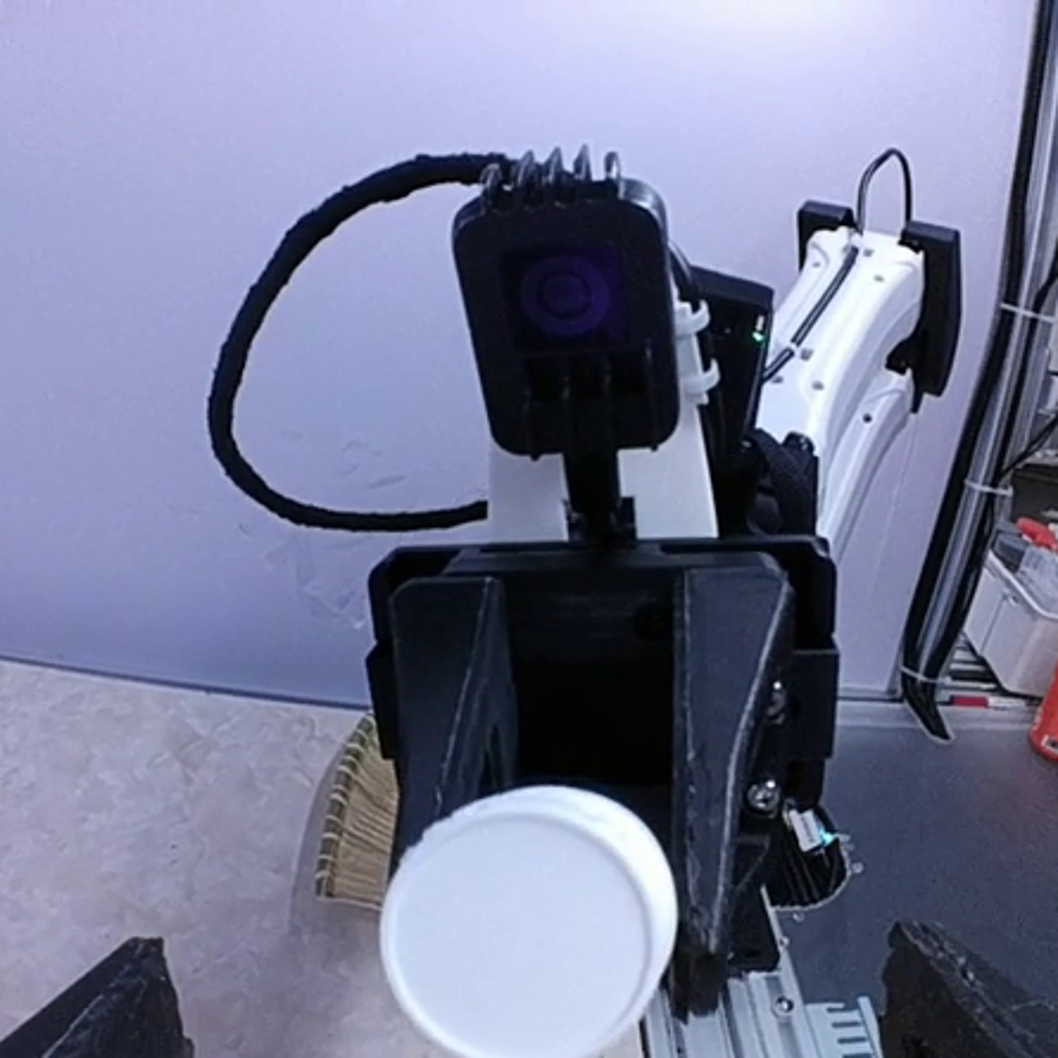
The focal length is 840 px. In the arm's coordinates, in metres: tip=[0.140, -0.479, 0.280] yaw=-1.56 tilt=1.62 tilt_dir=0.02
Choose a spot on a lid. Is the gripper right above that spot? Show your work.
Lid: at (531, 904)
Spot straight below the gripper: (531, 987)
Offset right in the picture ≈ -0.003 m
Offset up in the picture ≈ -0.006 m, after correcting for the viewing angle (in raw pixels, the point is above the landing spot)
Picture right, in the arm's axes = (cos(yaw), sin(yaw)) = (cos(-1.56), sin(-1.56)) = (0.011, -1.000)
Picture up, in the arm's axes = (-sin(yaw), cos(yaw)) = (1.000, 0.011)
Move = offset right × picture right + offset up × picture up = -0.003 × (0.011, -1.000) + (-0.006) × (1.000, 0.011) = (-0.006, 0.003) m
Goal = tip + move = (0.140, -0.479) + (-0.006, 0.003) = (0.134, -0.476) m
Distance to move = √((-0.006)² + 0.003²) = 0.007 m
Lined up (within 0.02 m)? 0.007 < 0.02, so yes
